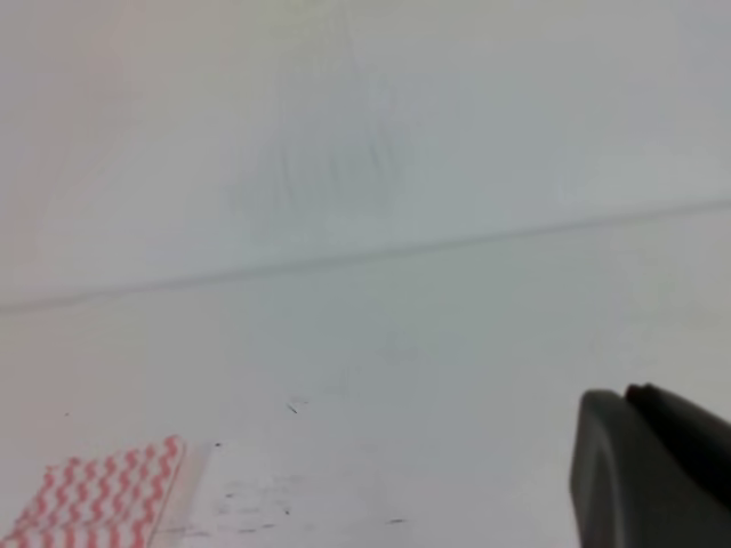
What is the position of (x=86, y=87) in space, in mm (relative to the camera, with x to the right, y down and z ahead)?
(-266, -207, 699)

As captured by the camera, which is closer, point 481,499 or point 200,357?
point 481,499

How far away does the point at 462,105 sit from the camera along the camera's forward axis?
0.675 meters

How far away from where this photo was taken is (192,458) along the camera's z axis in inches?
19.09

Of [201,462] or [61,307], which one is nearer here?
[201,462]

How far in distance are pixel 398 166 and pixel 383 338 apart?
0.683 ft

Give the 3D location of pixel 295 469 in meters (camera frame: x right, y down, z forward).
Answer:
(-0.037, 0.114, 0.450)

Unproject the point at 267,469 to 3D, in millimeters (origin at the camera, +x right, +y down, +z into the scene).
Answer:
(-56, 115, 456)

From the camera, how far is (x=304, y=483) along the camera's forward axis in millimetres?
436

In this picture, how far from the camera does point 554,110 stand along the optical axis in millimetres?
669

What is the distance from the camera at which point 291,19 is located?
642mm

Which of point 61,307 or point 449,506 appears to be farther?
point 61,307

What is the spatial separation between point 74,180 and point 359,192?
0.308m

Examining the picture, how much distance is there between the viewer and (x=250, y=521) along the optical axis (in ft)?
1.357

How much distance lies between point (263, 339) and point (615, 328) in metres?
0.302

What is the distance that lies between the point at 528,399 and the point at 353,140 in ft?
1.130

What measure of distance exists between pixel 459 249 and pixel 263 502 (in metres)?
0.400

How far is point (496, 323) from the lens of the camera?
578 millimetres

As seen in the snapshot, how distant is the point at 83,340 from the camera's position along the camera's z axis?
28.36 inches

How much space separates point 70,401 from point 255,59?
355mm

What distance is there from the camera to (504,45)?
2.105ft
